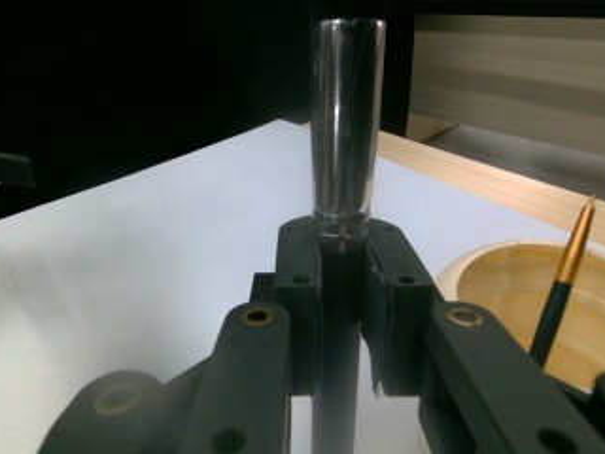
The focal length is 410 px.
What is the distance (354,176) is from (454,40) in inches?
65.95

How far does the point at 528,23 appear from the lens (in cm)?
129.0

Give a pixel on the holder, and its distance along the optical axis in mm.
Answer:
(513, 275), 200 mm

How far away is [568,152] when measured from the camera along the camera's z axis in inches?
59.36

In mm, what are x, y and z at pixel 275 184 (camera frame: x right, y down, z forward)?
(-32, -50, 482)

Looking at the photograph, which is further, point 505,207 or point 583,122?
point 583,122

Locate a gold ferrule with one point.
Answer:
(566, 275)

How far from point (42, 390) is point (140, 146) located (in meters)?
0.869

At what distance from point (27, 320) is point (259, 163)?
30.9 cm

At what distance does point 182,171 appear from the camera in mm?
544

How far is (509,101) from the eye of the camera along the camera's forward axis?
1.441 meters

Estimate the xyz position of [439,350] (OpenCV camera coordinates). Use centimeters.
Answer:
(2.2, 2.0, 6.6)

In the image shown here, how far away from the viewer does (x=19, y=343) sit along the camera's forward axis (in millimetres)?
316

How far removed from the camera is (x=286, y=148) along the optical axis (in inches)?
22.23

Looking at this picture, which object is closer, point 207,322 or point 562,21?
point 207,322

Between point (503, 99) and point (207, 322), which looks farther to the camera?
point (503, 99)

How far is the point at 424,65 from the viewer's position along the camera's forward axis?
1652 millimetres

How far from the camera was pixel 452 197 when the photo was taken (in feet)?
1.359

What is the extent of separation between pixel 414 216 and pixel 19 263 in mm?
396
